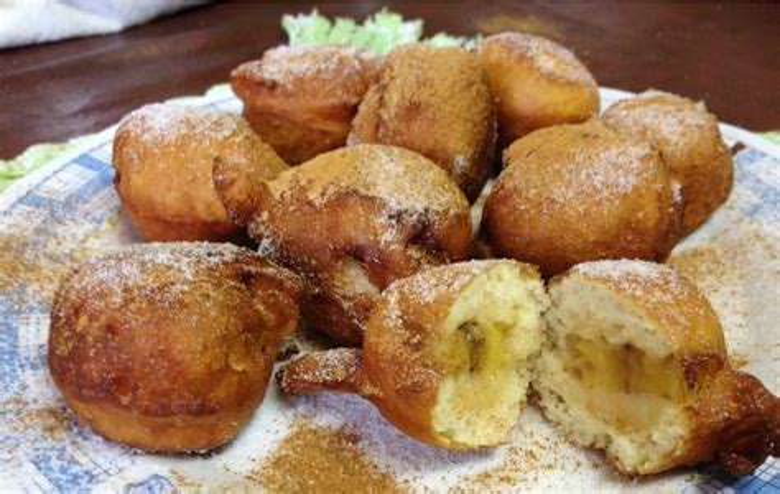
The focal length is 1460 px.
Given the spot at pixel (56, 241) and the spot at pixel (163, 348), the farther one from the lens is the spot at pixel (56, 241).
The camera sees the golden brown fritter at (441, 353) at a depth of 331 mm.
The camera sees the spot at pixel (106, 270) at a depth of 338 mm.
